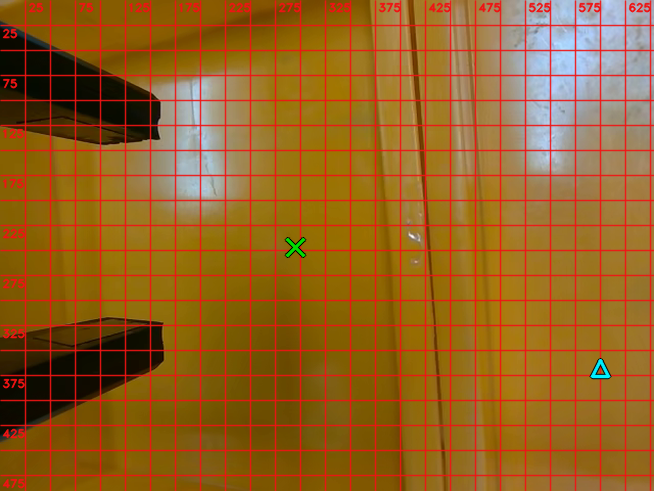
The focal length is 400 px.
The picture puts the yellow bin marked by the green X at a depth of 24.1 centimetres.
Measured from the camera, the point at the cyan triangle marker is 19.0 centimetres away.
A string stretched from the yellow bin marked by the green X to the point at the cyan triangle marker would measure 16.9 centimetres.
